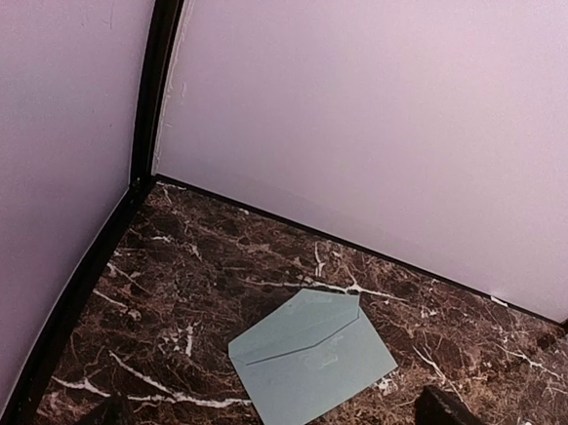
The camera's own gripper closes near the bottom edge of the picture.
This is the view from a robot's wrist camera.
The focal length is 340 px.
side shift to align with the envelope: right 6 cm
TCP to the envelope along tool axis: 25 cm
